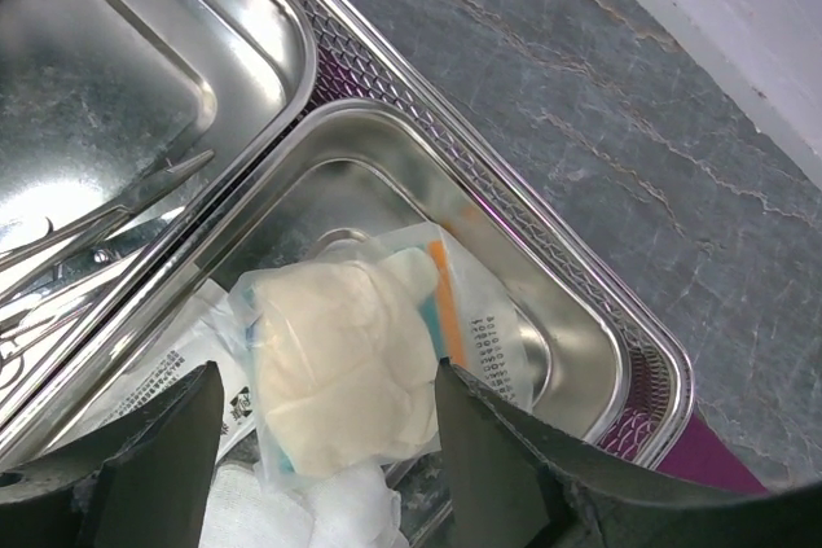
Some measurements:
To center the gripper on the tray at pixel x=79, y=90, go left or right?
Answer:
Left
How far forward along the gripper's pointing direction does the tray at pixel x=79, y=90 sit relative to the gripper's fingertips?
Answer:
13.2 centimetres
